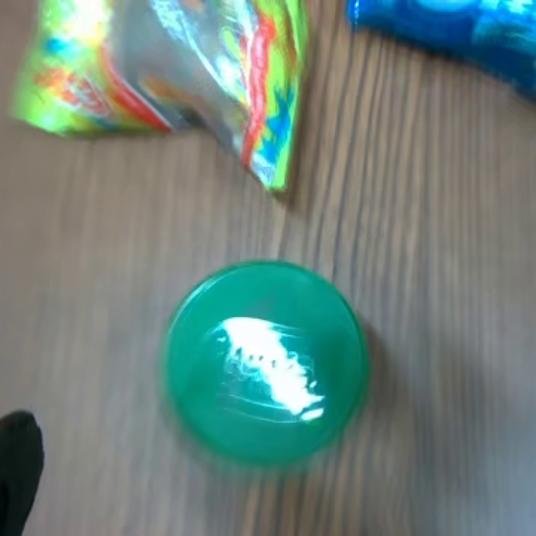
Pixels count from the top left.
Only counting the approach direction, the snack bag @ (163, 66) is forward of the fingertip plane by 0.158 m.
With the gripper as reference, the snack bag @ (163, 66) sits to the left.
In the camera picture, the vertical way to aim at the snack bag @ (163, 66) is up.
